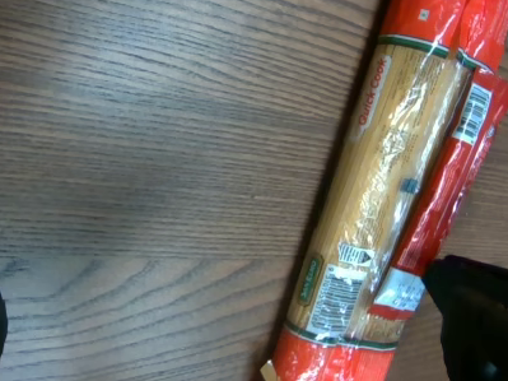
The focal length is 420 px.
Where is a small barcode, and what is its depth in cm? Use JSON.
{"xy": [475, 111], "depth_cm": 23.3}
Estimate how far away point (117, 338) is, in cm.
23.1
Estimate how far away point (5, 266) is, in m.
0.201
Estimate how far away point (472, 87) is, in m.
0.232
